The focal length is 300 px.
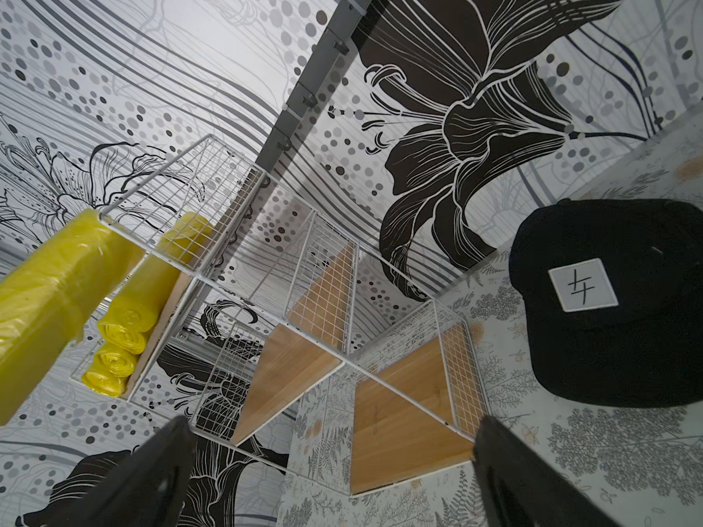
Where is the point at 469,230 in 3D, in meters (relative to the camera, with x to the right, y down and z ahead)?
(0.215, -0.056, 0.559)

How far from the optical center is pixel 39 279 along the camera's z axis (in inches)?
7.57

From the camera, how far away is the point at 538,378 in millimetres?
374

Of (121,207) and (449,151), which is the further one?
(121,207)

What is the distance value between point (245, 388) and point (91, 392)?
365mm

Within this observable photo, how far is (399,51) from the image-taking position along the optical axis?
40.9 cm

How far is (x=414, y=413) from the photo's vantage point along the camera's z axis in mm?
496

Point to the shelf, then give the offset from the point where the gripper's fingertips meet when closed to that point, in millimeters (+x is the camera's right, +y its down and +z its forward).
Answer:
[399, 411], offset (88, 191, 429)

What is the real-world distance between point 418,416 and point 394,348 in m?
0.169

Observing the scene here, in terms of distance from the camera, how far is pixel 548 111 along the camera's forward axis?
17.36 inches

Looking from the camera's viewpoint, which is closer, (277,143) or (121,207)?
(277,143)

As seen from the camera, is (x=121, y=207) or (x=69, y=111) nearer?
(x=69, y=111)

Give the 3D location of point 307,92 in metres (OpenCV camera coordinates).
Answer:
(-0.062, -0.220, 0.404)

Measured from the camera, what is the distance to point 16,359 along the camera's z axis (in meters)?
0.176

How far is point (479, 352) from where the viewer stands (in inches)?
18.57

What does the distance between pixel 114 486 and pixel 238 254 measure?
61.3cm

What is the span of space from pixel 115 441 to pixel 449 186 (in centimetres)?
84.7

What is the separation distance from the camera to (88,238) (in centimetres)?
21.8
